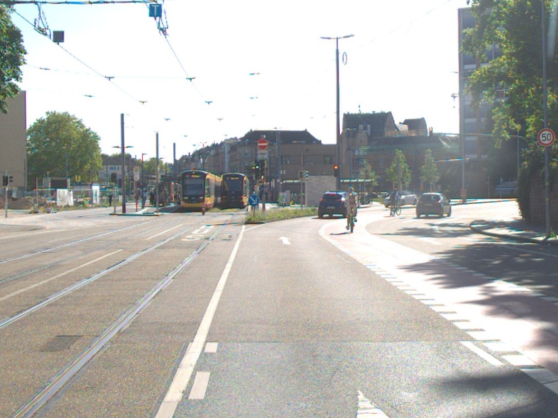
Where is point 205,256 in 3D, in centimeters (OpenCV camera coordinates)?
(-188, 116, 2194)

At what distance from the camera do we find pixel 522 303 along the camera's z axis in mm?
12001

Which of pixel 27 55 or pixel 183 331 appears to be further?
pixel 27 55

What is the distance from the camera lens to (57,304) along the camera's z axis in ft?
41.0

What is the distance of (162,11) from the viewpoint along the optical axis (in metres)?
20.5

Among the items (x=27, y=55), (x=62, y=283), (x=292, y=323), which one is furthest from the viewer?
(x=27, y=55)

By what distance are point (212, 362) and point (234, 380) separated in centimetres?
89

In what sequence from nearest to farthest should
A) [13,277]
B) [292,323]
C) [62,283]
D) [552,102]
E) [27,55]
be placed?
[292,323], [62,283], [13,277], [27,55], [552,102]

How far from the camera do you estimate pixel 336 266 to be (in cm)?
1858

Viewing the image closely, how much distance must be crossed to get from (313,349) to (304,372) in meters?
1.07

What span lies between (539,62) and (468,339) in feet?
90.5

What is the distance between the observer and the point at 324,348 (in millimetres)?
8711

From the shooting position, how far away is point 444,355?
26.8ft

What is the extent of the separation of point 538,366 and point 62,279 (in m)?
10.8

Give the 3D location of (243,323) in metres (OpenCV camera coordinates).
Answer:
(-0.42, 1.33, 10.40)

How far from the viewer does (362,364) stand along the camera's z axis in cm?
785

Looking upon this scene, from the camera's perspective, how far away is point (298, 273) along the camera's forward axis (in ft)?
56.0

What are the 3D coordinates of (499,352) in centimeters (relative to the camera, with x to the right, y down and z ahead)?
(218, 135, 837)

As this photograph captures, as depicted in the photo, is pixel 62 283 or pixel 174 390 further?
pixel 62 283

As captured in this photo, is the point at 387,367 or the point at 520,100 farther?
the point at 520,100

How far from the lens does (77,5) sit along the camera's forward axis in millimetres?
21955

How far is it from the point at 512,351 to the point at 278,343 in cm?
246

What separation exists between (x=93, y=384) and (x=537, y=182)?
111 feet
